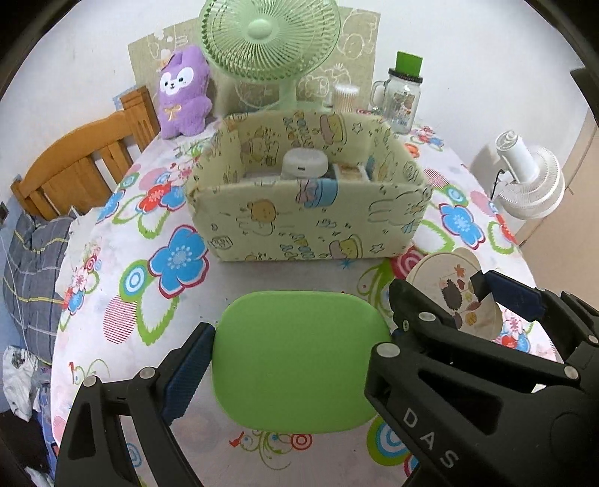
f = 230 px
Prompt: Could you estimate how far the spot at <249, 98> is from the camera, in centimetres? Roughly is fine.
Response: around 45 centimetres

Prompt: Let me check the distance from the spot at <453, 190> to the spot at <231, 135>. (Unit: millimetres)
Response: around 345 millimetres

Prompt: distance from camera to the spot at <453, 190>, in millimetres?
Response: around 311 millimetres

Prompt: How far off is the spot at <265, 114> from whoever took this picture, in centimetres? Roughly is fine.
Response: around 23 centimetres

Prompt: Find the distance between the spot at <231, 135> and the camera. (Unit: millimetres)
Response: around 238 millimetres

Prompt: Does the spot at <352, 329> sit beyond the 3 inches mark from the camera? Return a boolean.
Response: true

